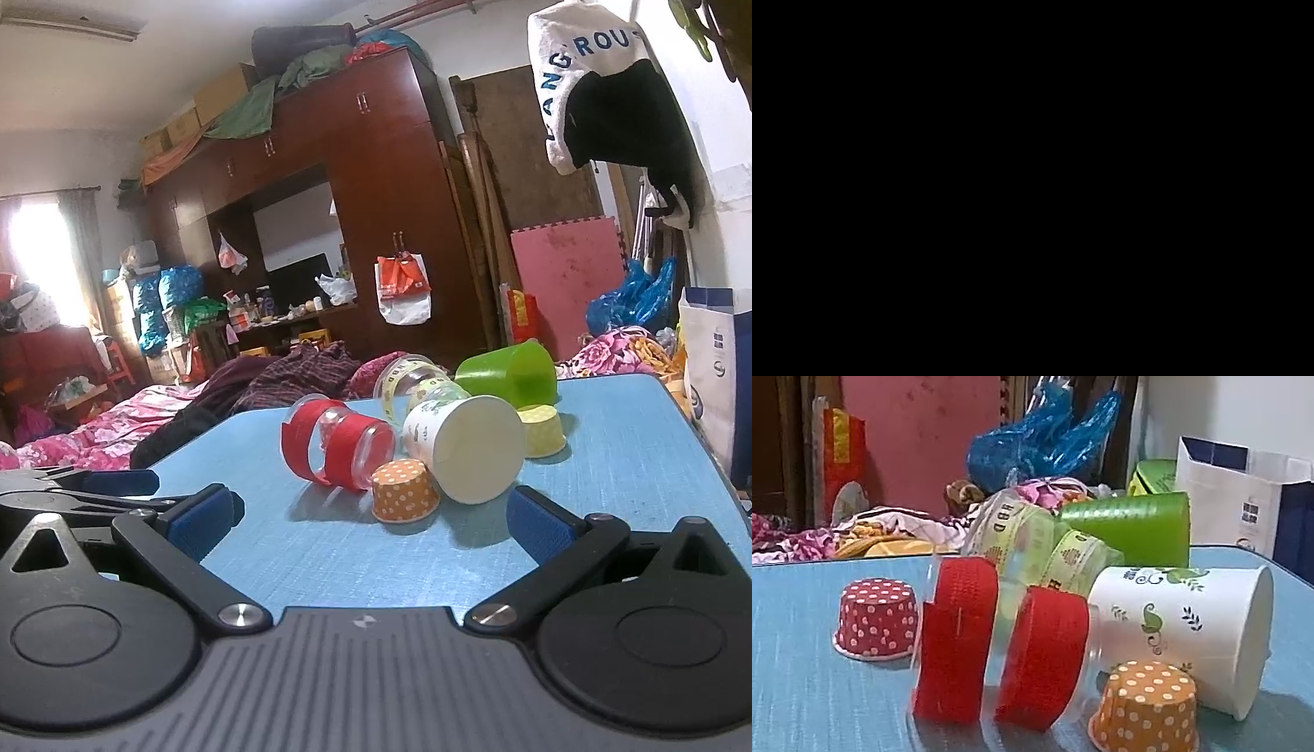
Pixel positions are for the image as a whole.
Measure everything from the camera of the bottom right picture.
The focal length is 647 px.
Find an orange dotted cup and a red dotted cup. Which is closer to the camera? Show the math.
Orange dotted cup: at (1147, 713), depth ≈ 25.3 cm
Red dotted cup: at (877, 618), depth ≈ 33.1 cm
Depths: 25.3 < 33.1
Answer: orange dotted cup
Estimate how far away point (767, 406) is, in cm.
234.6
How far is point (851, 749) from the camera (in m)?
0.265
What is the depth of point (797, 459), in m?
2.581
